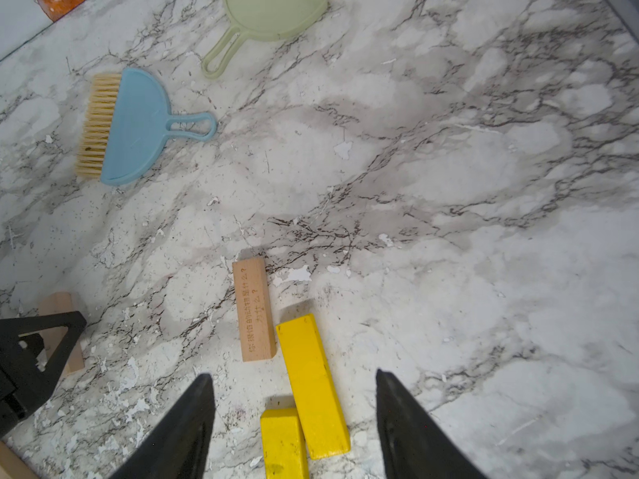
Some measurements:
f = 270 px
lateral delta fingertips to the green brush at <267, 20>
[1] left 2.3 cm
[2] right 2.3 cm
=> [1]
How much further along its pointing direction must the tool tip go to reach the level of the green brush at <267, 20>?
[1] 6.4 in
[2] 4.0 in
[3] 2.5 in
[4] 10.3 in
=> [4]
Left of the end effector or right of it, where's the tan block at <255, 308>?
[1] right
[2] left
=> [2]
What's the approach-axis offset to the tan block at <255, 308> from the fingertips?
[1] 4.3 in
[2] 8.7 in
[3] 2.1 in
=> [1]
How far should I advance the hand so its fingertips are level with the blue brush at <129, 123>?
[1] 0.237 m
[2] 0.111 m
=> [1]
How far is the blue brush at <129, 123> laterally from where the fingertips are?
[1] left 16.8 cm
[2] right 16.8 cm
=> [1]
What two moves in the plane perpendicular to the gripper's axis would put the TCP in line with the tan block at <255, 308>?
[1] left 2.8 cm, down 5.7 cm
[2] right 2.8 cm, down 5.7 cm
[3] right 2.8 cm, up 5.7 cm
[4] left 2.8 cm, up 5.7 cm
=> [1]
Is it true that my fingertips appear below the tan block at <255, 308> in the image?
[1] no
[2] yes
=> [2]
